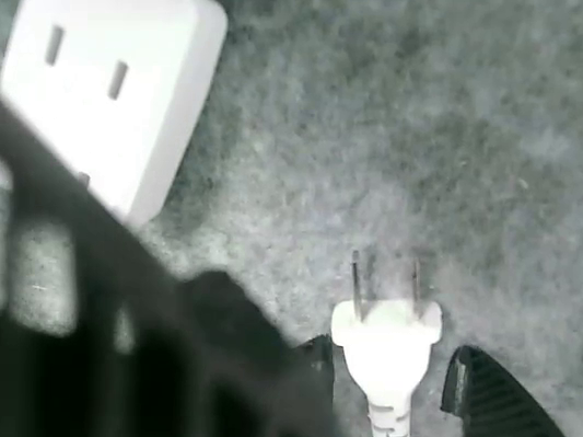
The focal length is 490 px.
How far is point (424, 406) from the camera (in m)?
0.139
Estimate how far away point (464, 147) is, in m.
0.103
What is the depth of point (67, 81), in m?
0.098
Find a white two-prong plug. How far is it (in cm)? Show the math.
Pixel: (385, 336)
Opposite edges: (332, 334), (428, 364)
Apparent size = sqrt((428 - 332)**2 + (364 - 334)**2) = 101 px
Actual size ~ 2.4 cm
Distance from the camera = focal length * actual size / apparent size = 490 * 2.4 / 101 = 11.6 cm
